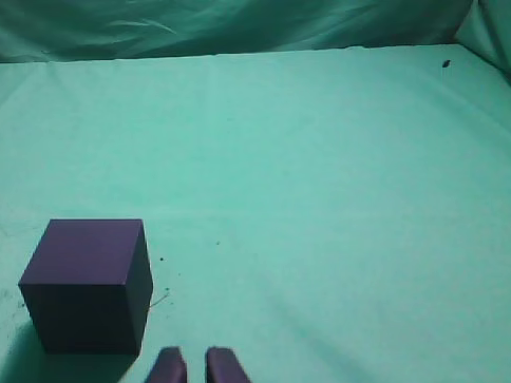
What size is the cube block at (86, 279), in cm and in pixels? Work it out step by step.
Actual span ≈ 7.6 cm
Opposite edges: (86, 219), (86, 353)
Apparent span = 353 - 219 = 134 px
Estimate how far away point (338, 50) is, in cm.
65.2
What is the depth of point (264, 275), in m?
0.334
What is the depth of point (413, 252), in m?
0.341
